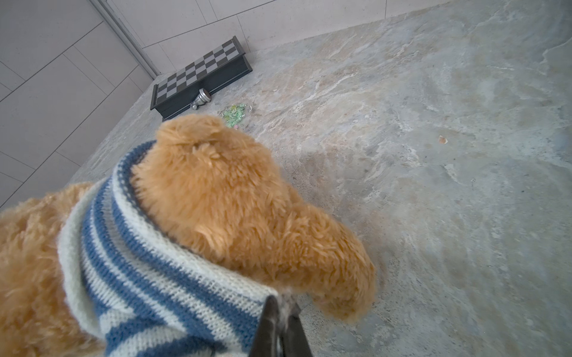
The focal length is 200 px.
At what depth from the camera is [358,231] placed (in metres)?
0.209

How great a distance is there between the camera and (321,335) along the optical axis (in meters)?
0.176

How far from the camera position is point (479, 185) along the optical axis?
0.630 feet

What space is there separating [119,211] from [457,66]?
40.2 centimetres

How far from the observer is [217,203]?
95mm

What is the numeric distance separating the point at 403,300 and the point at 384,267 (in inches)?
1.05

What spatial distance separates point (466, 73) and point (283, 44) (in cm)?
36.9

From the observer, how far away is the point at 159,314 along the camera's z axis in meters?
0.090

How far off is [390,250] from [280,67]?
15.83 inches

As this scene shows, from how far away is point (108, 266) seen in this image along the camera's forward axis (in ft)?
0.309

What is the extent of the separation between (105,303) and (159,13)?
72.9cm

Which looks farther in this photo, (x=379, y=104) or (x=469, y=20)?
(x=469, y=20)

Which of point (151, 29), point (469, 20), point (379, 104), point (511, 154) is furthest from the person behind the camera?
point (151, 29)

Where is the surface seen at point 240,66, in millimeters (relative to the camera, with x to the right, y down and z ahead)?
(-79, -269, 460)

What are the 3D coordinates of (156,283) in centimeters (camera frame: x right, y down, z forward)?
(-5.4, 3.9, 9.1)

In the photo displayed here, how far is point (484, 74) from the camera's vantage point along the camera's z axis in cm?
25.1

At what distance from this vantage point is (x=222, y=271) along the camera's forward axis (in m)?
0.093

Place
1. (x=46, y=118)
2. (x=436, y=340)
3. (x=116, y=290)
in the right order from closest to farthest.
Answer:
(x=116, y=290), (x=436, y=340), (x=46, y=118)

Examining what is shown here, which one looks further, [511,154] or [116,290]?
[511,154]

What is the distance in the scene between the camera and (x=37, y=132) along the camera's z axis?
0.511 metres

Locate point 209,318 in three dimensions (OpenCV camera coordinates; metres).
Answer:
(-0.029, 0.053, 0.090)
